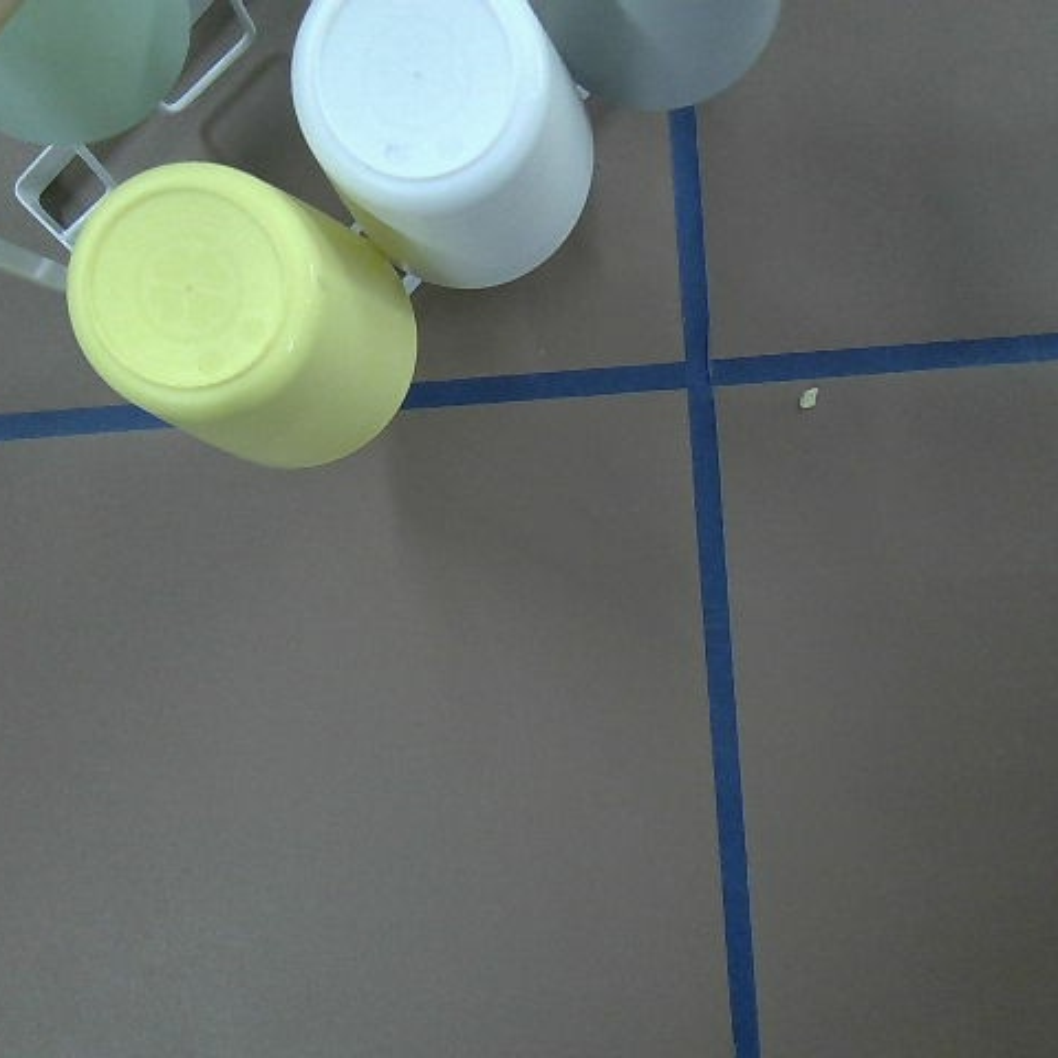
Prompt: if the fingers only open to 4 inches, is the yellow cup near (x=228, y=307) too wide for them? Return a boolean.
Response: False

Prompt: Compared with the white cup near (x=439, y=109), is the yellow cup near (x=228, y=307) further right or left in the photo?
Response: Left

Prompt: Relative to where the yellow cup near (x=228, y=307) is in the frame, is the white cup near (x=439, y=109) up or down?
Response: Up

